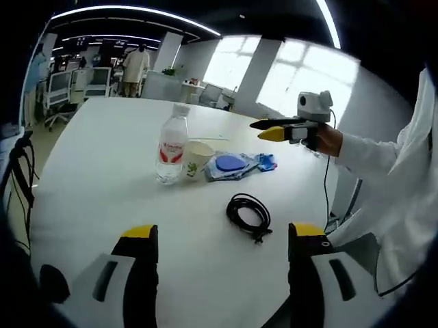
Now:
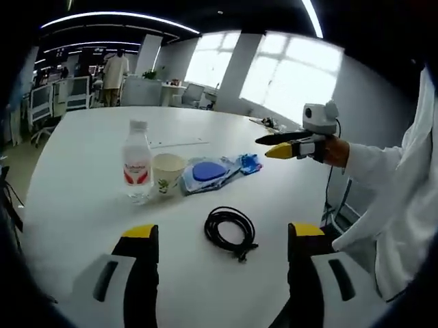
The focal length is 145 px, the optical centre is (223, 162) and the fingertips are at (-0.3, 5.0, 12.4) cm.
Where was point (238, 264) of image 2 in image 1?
[255, 245]
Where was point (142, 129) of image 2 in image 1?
[184, 113]
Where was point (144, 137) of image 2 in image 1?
[185, 121]
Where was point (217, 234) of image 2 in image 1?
[237, 217]
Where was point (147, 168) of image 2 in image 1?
[182, 149]
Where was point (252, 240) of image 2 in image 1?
[268, 226]
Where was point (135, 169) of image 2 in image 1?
[173, 149]
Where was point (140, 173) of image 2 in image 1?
[176, 153]
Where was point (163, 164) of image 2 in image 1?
[195, 149]
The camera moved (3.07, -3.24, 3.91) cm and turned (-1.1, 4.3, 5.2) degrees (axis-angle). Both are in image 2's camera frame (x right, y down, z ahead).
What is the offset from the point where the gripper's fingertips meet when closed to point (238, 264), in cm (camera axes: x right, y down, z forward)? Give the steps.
Match in image 1: (255, 245)
Lens distortion: too large to triangulate
Depth by eye ≈ 21.9 cm
Right of the camera ≈ 2.8 cm
Down from the camera ≈ 18.8 cm
From the fingertips = (right, down, depth) - fingertips = (2.8, 18.8, 21.9) - (-0.3, 5.0, 12.4) = (3.1, 13.8, 9.5) cm
Would closing now pinch that exact spot? no
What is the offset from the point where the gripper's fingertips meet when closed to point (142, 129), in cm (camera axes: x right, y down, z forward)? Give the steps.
Match in image 1: (184, 113)
Lens distortion: too large to triangulate
Depth by eye ≈ 19.2 cm
Right of the camera ≈ -12.5 cm
Down from the camera ≈ -5.1 cm
From the fingertips = (right, down, depth) - fingertips = (-12.5, -5.1, 19.2) - (-0.3, 5.0, 12.4) = (-12.2, -10.1, 6.8) cm
Would closing now pinch that exact spot? no
